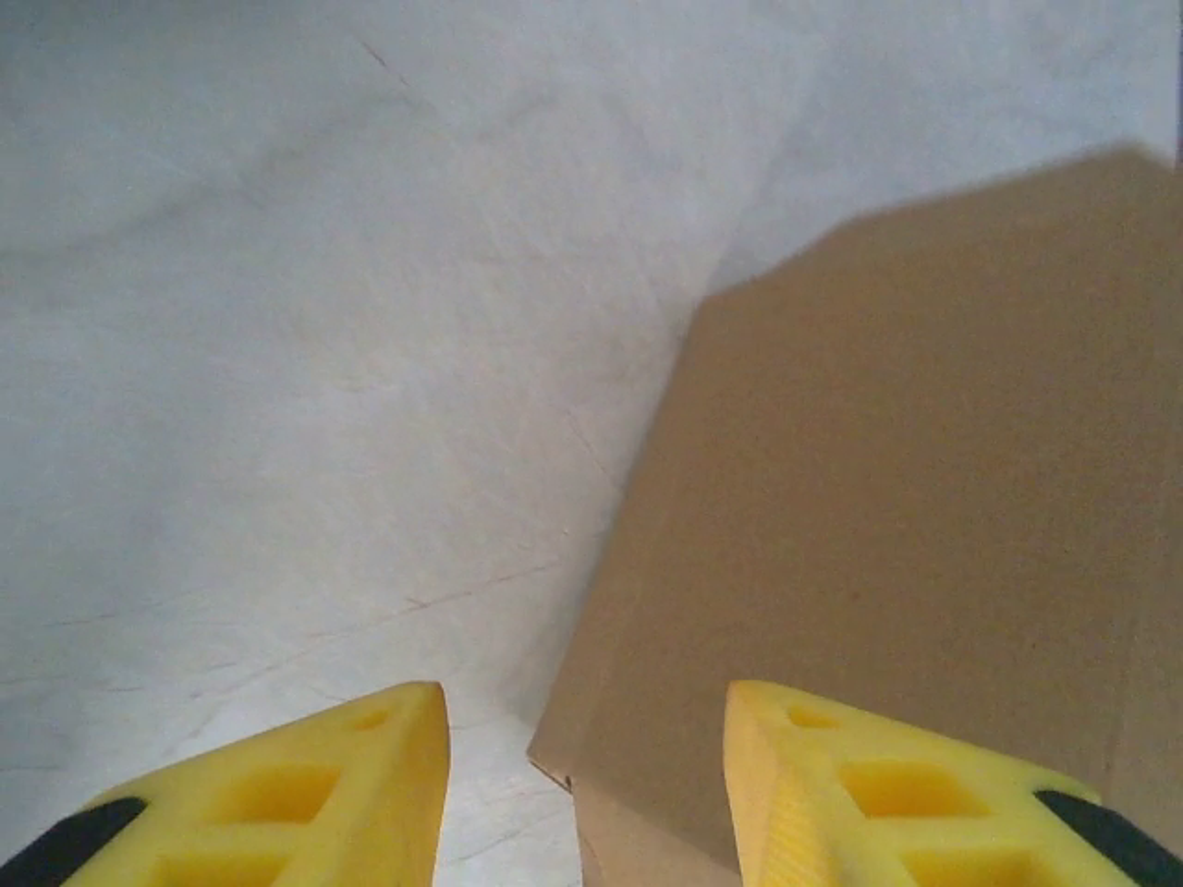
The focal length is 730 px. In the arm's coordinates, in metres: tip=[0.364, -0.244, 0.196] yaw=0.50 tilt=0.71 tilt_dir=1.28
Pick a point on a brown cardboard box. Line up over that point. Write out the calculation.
Brown cardboard box: at (921, 475)
Where the gripper would land: (312, 561)
Offset right in the picture ~ 0.122 m
Offset up in the picture ~ 0.028 m
Picture right, in the arm's axes = (cos(yaw), sin(yaw)) = (cos(0.50), sin(0.50)) = (0.878, 0.479)
Picture up, in the arm's axes = (-sin(yaw), cos(yaw)) = (-0.479, 0.878)
Move = offset right * picture right + offset up * picture up = 0.122 * (0.878, 0.479) + 0.028 * (-0.479, 0.878) = (0.094, 0.083) m
Target = tip + move = (0.364, -0.244) + (0.094, 0.083) = (0.458, -0.161) m
Length of the move = sqrt(0.094**2 + 0.083**2) = 0.125 m
Lined up to begin with (within 0.02 m)? 0.125 >= 0.02, so no
